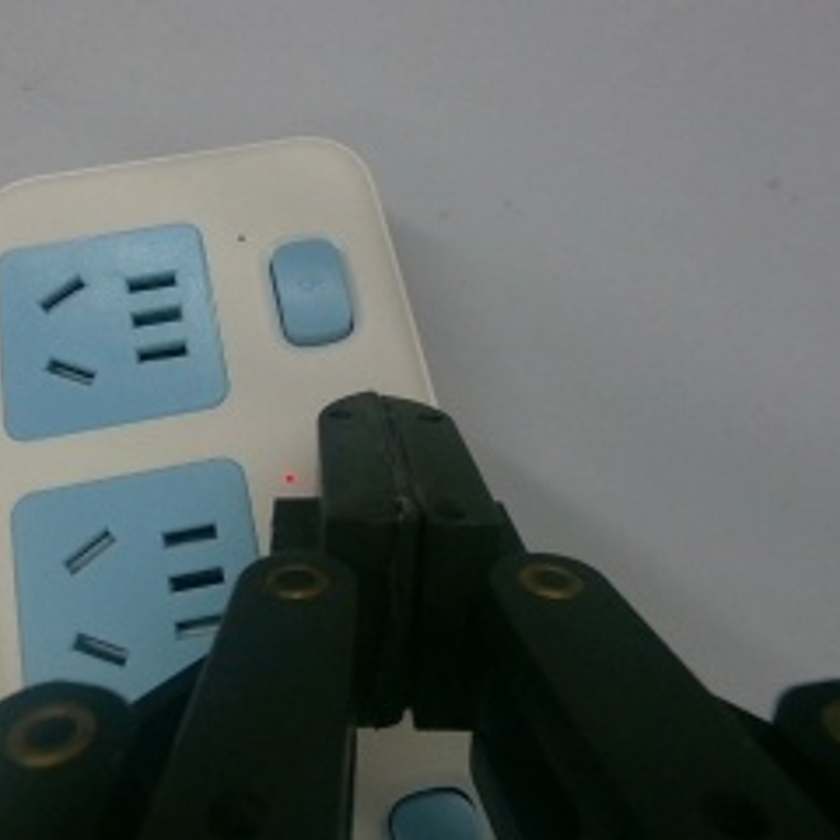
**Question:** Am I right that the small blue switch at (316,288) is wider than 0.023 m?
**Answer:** no

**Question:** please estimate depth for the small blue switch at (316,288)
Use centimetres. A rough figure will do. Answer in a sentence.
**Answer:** Measured from the camera, the small blue switch at (316,288) is 12 cm away.

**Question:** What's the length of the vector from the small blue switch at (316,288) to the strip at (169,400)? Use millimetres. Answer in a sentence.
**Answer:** The distance from the small blue switch at (316,288) to the strip at (169,400) is 30 mm.

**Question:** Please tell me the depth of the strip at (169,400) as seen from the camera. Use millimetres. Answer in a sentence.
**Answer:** The strip at (169,400) sits 117 mm from the camera.

